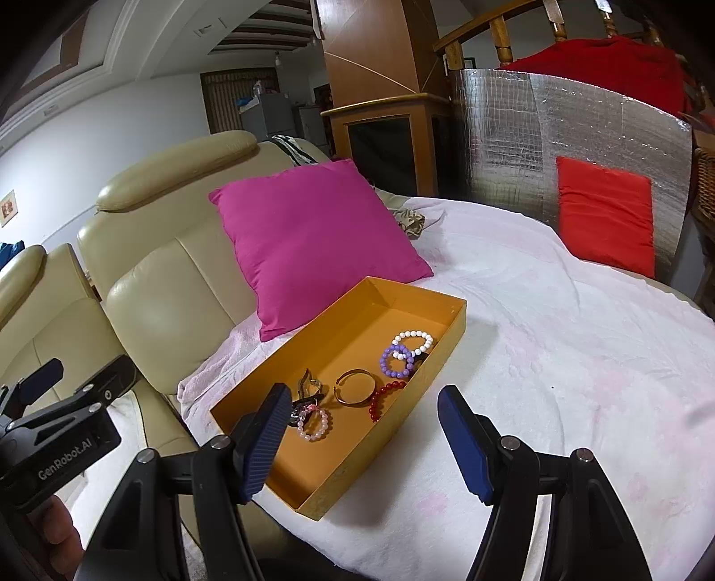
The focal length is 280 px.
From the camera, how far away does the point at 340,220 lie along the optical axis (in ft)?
1.734

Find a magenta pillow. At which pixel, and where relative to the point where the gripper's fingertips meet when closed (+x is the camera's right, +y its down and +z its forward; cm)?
[313,242], offset (-9.1, -17.3, 36.6)

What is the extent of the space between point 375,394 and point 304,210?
37.1cm

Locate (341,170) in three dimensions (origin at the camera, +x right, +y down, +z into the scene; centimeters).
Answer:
(-5.0, -34.8, 59.7)

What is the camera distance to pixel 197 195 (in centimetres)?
57.4

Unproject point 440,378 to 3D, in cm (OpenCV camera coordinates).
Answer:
(11.1, 9.0, 37.0)

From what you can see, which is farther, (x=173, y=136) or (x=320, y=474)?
(x=173, y=136)

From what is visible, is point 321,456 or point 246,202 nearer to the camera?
point 321,456

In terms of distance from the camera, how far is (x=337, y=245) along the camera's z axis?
513 millimetres

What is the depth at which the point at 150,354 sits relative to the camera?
44.1 cm

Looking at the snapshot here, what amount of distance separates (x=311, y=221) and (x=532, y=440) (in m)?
0.513

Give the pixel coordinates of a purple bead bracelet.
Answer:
(395, 362)

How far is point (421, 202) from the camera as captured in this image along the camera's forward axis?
78.6 cm

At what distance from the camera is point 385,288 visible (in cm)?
50.0

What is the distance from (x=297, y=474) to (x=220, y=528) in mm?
294

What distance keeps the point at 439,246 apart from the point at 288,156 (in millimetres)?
602

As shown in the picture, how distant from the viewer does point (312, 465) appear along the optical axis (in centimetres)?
30.0

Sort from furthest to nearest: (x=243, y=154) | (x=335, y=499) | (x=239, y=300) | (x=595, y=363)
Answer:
(x=243, y=154), (x=239, y=300), (x=595, y=363), (x=335, y=499)

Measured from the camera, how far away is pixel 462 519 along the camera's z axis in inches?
8.55

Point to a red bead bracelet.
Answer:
(386, 398)

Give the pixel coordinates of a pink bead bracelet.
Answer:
(313, 423)

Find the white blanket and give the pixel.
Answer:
(558,358)

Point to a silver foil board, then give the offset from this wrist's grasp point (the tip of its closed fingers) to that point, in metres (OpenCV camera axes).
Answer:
(500, 134), offset (0.526, -0.722, 0.652)
